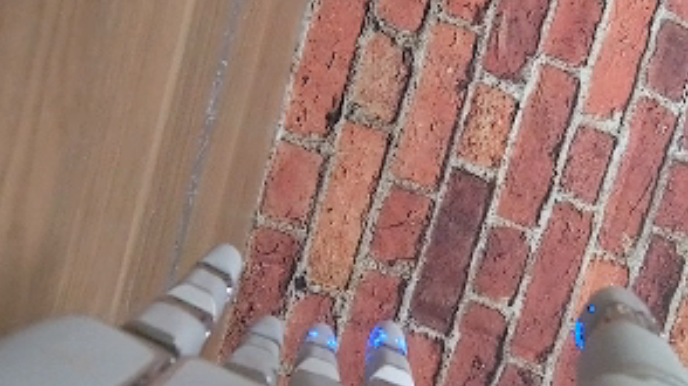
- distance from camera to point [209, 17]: 0.335 m
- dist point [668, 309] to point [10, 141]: 0.728 m
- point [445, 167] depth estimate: 0.645 m
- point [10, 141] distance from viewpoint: 0.179 m
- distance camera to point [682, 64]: 0.661 m
